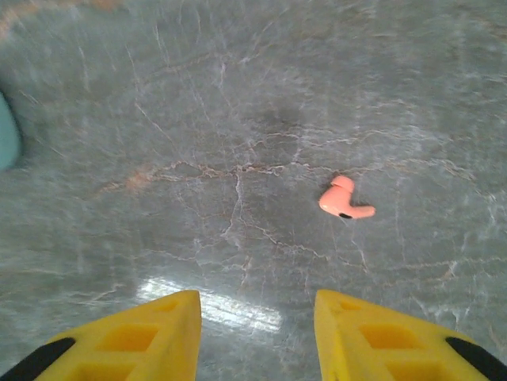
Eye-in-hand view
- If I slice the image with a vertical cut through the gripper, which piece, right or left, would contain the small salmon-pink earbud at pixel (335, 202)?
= right
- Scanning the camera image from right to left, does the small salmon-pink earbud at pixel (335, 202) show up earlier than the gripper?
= yes
